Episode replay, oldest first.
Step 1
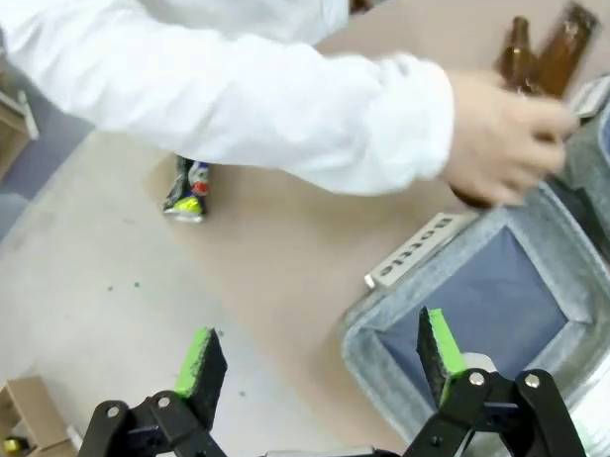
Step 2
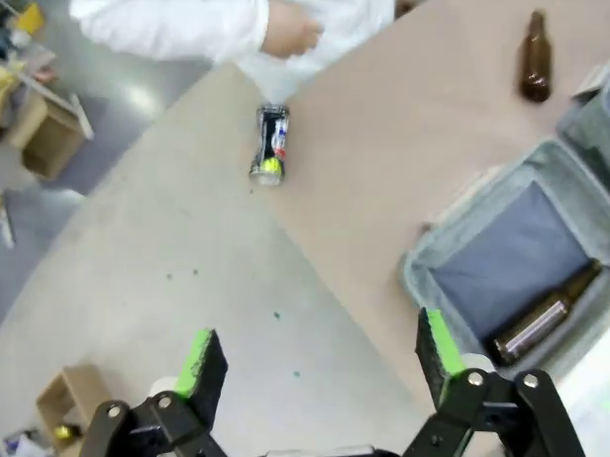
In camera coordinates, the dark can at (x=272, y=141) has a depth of 50 cm.
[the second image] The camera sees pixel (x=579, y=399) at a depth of 42 cm.
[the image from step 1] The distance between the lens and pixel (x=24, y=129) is 157 cm.
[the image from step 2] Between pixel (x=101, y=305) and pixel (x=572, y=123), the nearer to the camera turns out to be pixel (x=572, y=123).
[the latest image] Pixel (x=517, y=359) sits 36 cm from the camera.
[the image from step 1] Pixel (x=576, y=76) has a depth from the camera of 42 cm.
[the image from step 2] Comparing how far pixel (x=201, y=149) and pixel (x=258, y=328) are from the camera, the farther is pixel (x=201, y=149).
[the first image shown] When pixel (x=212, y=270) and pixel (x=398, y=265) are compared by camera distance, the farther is pixel (x=212, y=270).
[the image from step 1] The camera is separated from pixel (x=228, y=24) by 41 cm.
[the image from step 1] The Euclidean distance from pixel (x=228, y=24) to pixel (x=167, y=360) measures 128 cm.
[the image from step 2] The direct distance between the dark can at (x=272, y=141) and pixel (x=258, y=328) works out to 107 cm.
